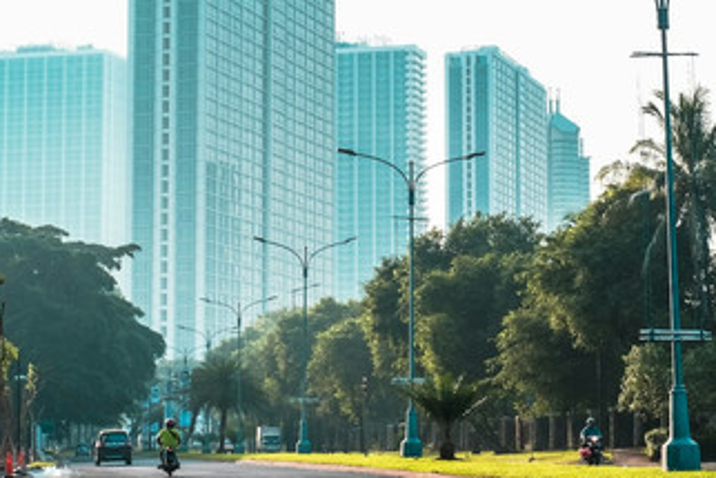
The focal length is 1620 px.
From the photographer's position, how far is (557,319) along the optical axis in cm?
6892

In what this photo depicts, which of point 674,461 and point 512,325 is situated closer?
point 674,461

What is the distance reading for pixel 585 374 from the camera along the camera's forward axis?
73.1 m

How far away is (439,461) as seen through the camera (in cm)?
4843

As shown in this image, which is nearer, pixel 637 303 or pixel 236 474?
pixel 236 474

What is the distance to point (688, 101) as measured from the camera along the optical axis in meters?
66.6

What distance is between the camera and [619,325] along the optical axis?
223 feet

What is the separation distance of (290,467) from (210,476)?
11463 millimetres

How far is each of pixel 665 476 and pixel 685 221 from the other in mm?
38071

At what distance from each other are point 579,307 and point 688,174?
23.6ft

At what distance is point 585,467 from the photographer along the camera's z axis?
3673 cm

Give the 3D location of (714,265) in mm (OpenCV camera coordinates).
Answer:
(14901, 1130, 66877)

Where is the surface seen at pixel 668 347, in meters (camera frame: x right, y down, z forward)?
(11.76, 4.14, 60.93)

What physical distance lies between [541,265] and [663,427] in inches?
364

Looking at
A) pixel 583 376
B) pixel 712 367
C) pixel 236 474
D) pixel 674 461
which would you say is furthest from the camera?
pixel 583 376

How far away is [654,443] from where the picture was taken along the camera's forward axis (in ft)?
190

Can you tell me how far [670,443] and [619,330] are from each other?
3696 cm

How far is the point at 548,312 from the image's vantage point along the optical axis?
232ft

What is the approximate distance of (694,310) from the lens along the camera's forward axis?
214ft

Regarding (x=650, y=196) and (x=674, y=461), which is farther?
(x=650, y=196)

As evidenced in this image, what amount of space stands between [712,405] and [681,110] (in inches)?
501

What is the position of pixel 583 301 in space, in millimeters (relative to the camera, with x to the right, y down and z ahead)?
(9394, 2599, 67014)

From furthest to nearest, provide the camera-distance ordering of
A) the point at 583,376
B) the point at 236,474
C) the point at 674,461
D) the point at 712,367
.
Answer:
1. the point at 583,376
2. the point at 712,367
3. the point at 236,474
4. the point at 674,461
